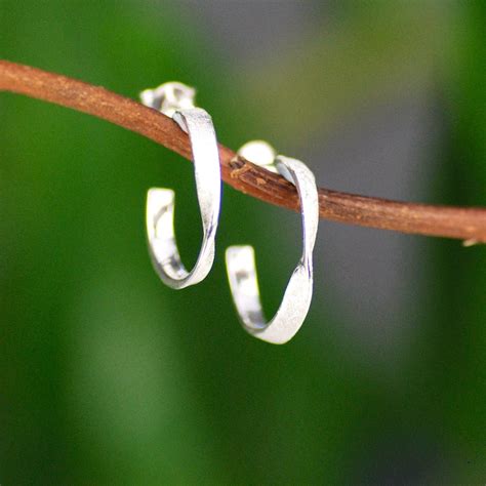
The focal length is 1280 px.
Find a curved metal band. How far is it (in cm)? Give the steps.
Pixel: (297, 279)
Endpoints: (260, 338), (306, 166)
Span in pixels = √((306 - 260)² + (338 - 166)²) = 178 px
Actual span ≈ 1.7 cm
Depth = focal length × actual span / span in pixels = 1280 × 1.7 / 178 = 12.2 cm
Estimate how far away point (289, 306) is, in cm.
12.2
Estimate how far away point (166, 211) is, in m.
0.141
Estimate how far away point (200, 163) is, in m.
0.120
